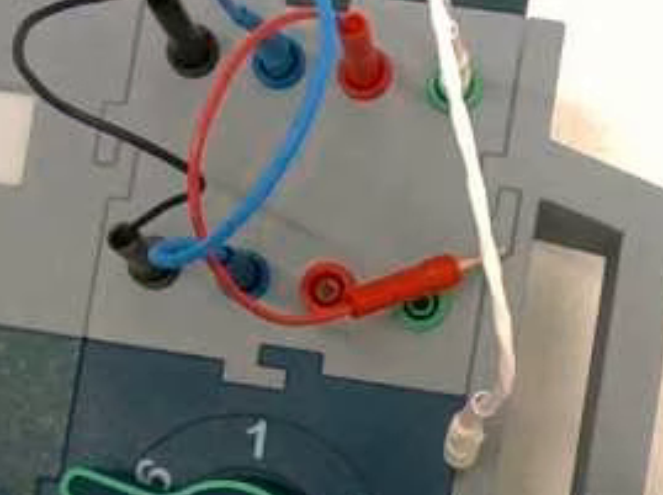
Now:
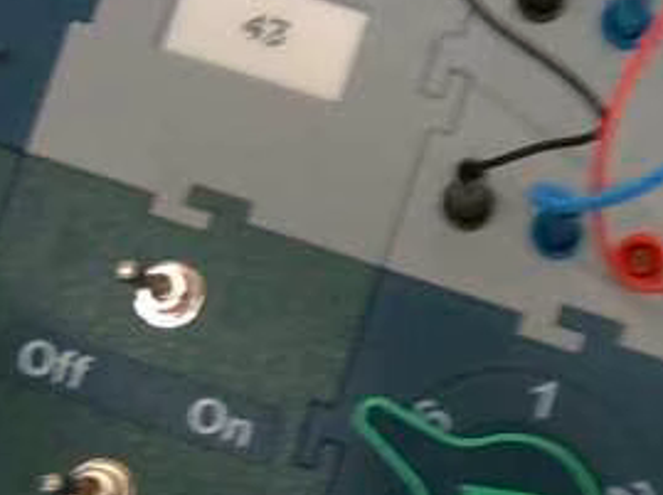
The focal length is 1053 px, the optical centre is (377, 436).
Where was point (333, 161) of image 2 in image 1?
[23, 243]
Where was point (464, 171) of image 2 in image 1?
[118, 234]
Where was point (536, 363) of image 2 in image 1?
[244, 405]
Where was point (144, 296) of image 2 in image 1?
out of view
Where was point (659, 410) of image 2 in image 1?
[370, 430]
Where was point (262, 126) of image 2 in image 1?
out of view
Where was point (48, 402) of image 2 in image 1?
out of view
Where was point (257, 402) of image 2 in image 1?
out of view
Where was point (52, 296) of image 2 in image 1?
out of view
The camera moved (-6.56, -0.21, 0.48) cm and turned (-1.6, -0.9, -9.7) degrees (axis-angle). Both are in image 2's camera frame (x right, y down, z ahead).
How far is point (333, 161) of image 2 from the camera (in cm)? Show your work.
In image 1: (23, 243)
Lens distortion: small
With the camera's turn undone = (23, 243) rotated by (1.6, 0.9, 9.7) degrees = (79, 158)
Disparity in x = 79 − 333 = -254 px
Pixels from centre = 79 − 377 = -298 px
Depth = (focal length × move right − pixels from centre × move ahead) / disparity = (1053 × (-6.56) − (-298) × 0.48) / (-254) = (-6907.68 − (-143.04)) / (-254) = -6764.64 / (-254) = 26.6 cm
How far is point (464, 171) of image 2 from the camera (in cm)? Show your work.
In image 1: (118, 234)
Lens distortion: small
With the camera's turn undone = (118, 234) rotated by (1.6, 0.9, 9.7) degrees = (174, 165)
Disparity in x = 174 − 464 = -290 px
Pixels from centre = 174 − 377 = -203 px
Depth = (focal length × move right − pixels from centre × move ahead) / disparity = (1053 × (-6.56) − (-203) × 0.48) / (-290) = (-6907.68 − (-97.44)) / (-290) = -6810.24 / (-290) = 23.5 cm
